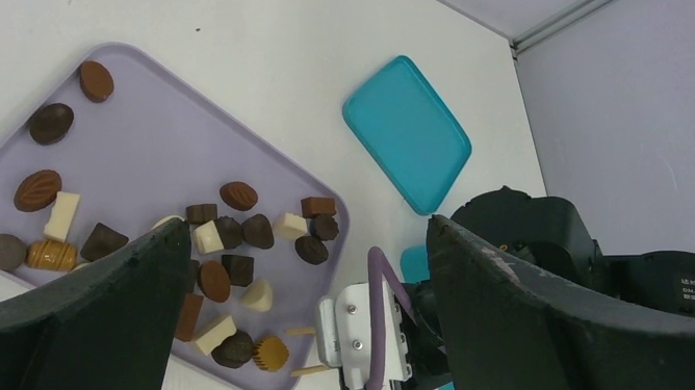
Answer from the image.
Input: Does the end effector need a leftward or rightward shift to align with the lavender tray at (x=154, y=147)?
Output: left
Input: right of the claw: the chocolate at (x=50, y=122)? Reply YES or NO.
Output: NO
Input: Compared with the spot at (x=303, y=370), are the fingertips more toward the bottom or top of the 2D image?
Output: top
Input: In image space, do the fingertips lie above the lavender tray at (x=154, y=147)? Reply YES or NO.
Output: NO
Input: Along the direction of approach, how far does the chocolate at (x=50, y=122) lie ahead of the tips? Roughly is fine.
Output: around 6 inches
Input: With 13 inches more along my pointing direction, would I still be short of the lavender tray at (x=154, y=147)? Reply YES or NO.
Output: NO
